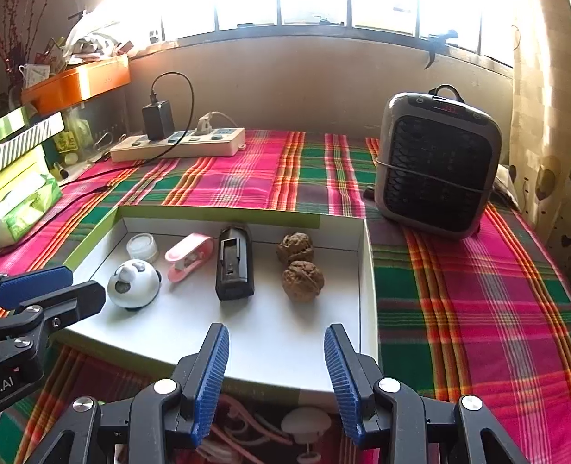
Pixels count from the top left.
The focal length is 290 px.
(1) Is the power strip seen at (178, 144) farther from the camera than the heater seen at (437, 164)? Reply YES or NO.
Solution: YES
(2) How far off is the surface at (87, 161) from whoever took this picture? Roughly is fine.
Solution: about 492 millimeters
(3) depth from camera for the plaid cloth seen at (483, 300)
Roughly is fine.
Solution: about 198 millimeters
